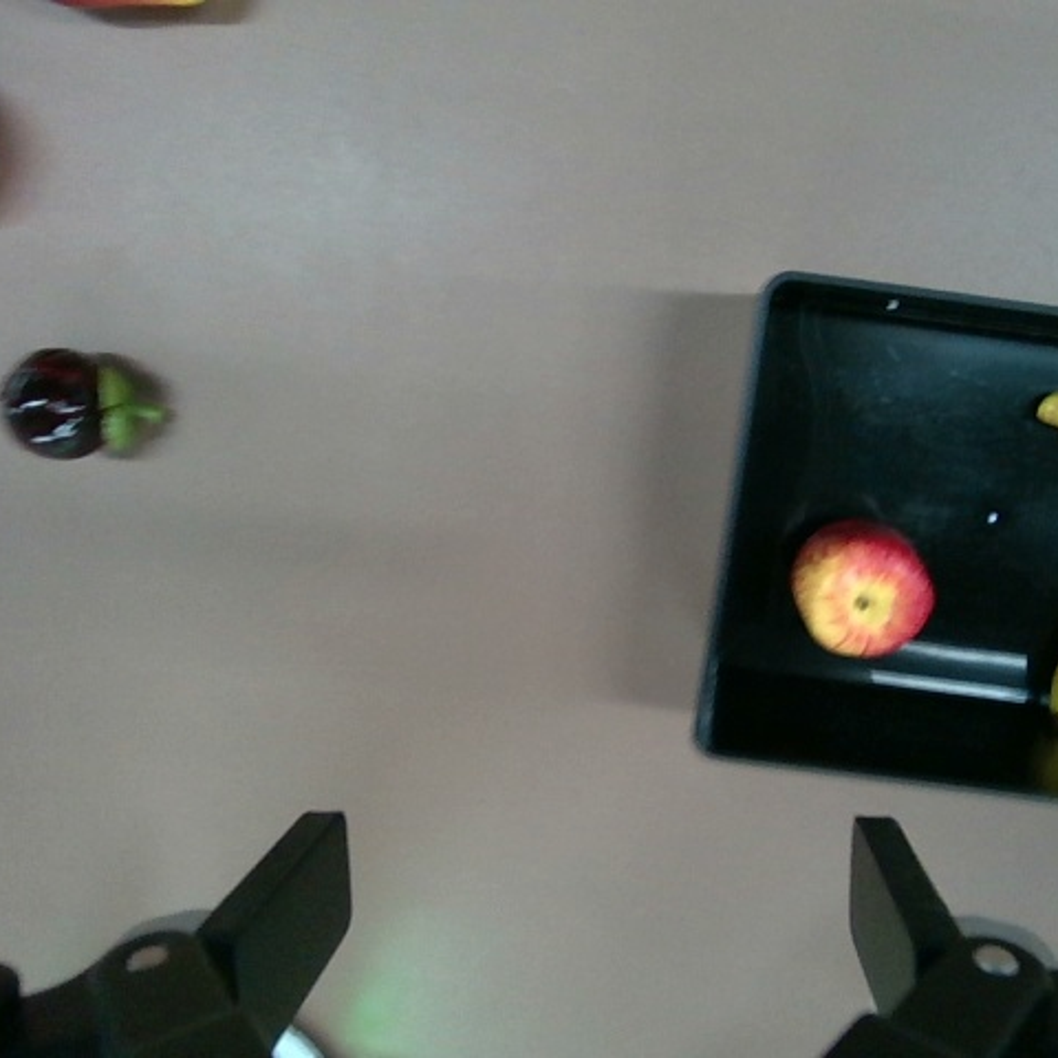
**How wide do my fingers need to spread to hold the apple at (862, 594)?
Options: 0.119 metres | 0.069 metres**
0.069 metres

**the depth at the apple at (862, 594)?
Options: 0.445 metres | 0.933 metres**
0.445 metres

